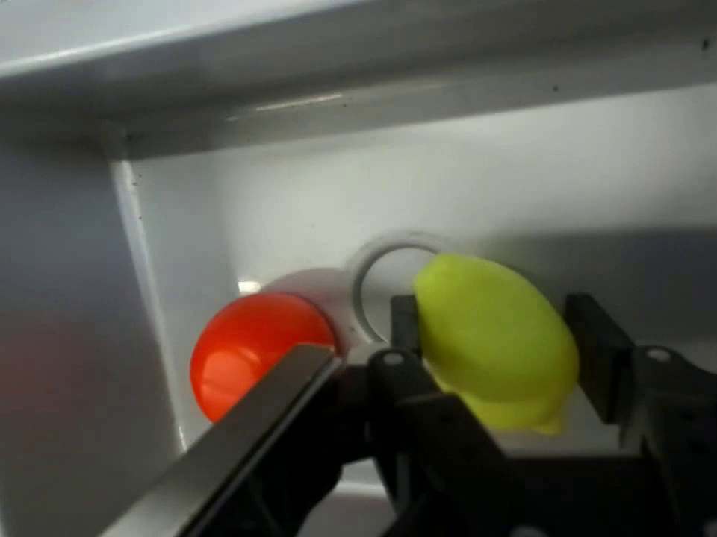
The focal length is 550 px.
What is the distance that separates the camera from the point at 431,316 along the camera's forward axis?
15.4cm

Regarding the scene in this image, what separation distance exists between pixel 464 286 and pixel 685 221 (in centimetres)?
6.5

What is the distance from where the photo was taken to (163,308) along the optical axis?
0.731ft

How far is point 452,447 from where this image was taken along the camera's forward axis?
0.084m

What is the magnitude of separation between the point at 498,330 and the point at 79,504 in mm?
164

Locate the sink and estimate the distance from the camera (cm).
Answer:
[548,164], 15.7 cm

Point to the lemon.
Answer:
[497,335]

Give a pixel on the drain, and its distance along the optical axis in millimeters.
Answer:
(389, 277), 186 millimeters

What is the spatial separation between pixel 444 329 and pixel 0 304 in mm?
138

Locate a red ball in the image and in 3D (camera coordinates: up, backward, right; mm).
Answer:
(256, 350), at (-27, -180, -33)

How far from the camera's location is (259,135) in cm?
19.0

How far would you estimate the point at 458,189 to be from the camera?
0.558 ft

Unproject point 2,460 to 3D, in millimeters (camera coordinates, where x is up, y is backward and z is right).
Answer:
(-61, -183, -111)

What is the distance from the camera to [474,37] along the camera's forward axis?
0.425 feet

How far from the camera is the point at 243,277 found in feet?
0.680

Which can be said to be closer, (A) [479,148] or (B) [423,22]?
(B) [423,22]

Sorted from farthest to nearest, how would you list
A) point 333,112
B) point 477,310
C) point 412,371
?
1. point 333,112
2. point 477,310
3. point 412,371

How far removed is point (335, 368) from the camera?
119mm

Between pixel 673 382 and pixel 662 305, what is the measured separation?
5.8cm

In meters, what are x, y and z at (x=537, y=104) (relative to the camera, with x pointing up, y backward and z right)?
(0.047, -0.155, 0.052)
